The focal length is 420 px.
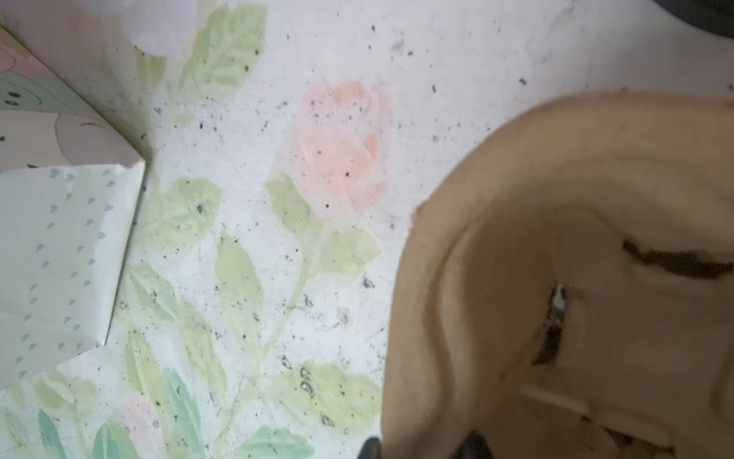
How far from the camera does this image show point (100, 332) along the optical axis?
0.800ft

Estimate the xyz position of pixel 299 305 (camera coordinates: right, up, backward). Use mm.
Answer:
(-26, -29, -177)

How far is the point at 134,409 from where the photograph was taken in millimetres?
247

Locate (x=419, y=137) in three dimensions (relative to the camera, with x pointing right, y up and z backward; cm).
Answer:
(1.8, 2.9, -13.8)

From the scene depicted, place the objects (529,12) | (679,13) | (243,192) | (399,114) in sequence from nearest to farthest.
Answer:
(679,13) < (529,12) < (399,114) < (243,192)

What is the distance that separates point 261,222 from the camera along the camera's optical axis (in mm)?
179

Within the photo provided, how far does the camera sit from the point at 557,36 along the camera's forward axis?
112mm

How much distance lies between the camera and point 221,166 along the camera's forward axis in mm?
185

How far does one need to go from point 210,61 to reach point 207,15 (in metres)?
0.016

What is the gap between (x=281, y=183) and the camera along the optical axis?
0.559 feet

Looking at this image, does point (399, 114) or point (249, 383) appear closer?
point (399, 114)

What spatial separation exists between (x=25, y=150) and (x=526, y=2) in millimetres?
184

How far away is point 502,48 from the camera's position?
0.393ft

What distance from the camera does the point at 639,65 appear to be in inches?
4.03

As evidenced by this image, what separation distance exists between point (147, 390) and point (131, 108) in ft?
0.443

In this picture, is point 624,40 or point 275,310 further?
point 275,310

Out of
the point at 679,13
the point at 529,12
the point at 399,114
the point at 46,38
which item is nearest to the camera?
the point at 679,13

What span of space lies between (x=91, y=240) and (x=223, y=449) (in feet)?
0.364

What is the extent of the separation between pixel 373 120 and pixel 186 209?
4.02 inches

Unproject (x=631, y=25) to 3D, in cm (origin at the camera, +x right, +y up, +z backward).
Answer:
(7.1, 5.1, -10.2)

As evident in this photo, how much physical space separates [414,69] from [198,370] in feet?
0.550

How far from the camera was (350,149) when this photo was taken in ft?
0.498
